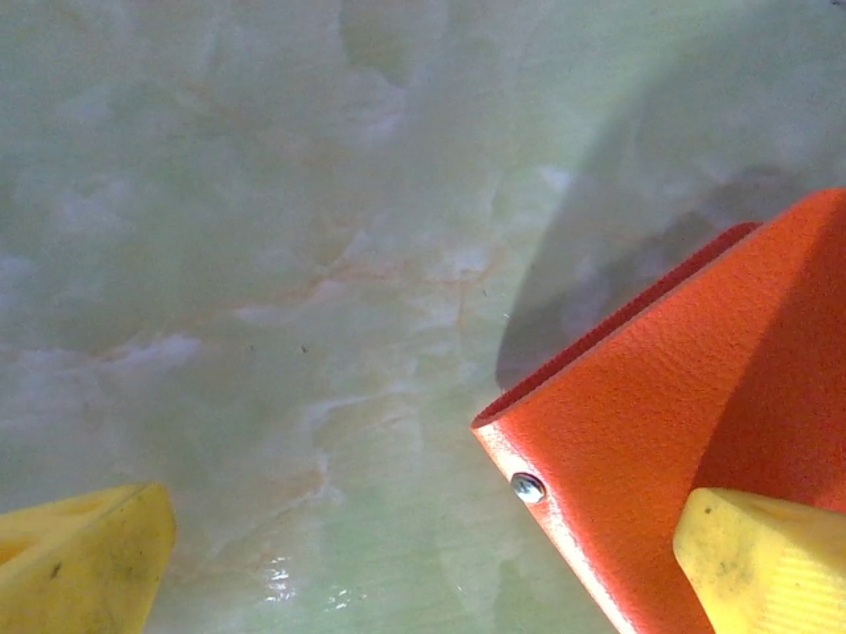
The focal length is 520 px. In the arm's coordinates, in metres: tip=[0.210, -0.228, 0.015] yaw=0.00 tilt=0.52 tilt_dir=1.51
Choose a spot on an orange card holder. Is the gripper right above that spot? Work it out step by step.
Orange card holder: pixel (709, 383)
Where the gripper would land: (428, 470)
Offset right in the picture ≈ 0.046 m
Offset up in the picture ≈ 0.019 m
Picture right, in the arm's axes = (cos(yaw), sin(yaw)) = (cos(0.00), sin(0.00)) = (1.000, 0.000)
Picture up, in the arm's axes = (-sin(yaw), cos(yaw)) = (0.000, 1.000)
Move = offset right × picture right + offset up × picture up = 0.046 × (1.000, 0.000) + 0.019 × (0.000, 1.000) = (0.046, 0.019) m
Goal = tip + move = (0.210, -0.228) + (0.046, 0.019) = (0.256, -0.209) m
Distance to move = √(0.046² + 0.019²) = 0.050 m
Lined up (within 0.02 m)? 0.050 ≥ 0.02, so no
